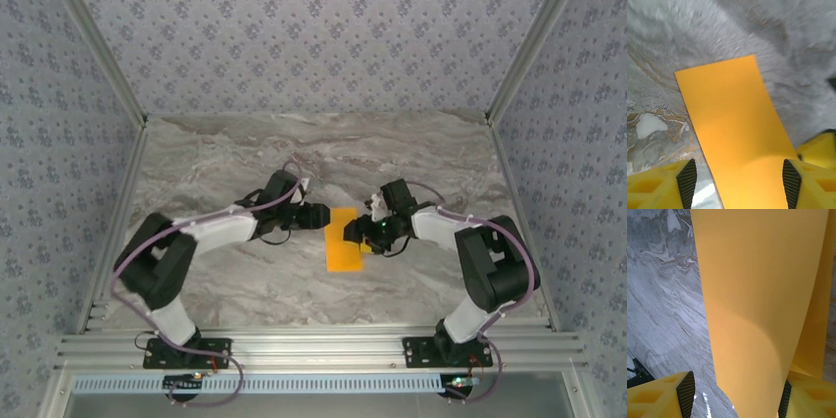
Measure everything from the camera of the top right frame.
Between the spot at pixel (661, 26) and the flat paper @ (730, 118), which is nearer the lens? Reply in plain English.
Of the flat paper @ (730, 118) and the spot at pixel (661, 26), the camera is closer to the spot at pixel (661, 26).
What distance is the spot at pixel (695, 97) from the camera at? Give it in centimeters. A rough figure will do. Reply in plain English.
By my estimate, the spot at pixel (695, 97) is 15 centimetres from the camera.
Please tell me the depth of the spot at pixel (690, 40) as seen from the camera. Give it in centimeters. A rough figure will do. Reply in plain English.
Measured from the camera, the spot at pixel (690, 40) is 16 centimetres away.
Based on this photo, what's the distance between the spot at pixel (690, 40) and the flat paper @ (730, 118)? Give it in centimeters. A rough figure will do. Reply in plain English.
The vector from the spot at pixel (690, 40) to the flat paper @ (730, 118) has a length of 8 centimetres.
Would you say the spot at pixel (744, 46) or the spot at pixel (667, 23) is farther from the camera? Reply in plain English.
Out of the spot at pixel (744, 46) and the spot at pixel (667, 23), the one further from the camera is the spot at pixel (744, 46).
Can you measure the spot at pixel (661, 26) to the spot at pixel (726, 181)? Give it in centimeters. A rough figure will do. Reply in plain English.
distance from the spot at pixel (661, 26) to the spot at pixel (726, 181) is roughly 15 centimetres
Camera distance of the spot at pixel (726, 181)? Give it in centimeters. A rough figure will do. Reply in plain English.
The estimated depth of the spot at pixel (726, 181) from the camera is 17 centimetres.
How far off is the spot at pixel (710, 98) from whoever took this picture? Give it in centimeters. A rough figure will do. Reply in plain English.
Looking through the camera, the spot at pixel (710, 98) is about 16 centimetres away.
